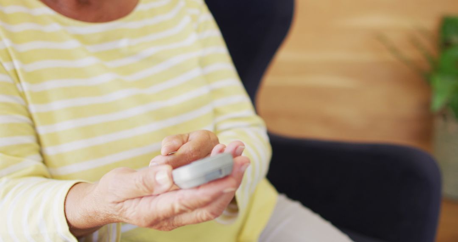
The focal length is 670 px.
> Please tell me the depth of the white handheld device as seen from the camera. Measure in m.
about 0.692 m
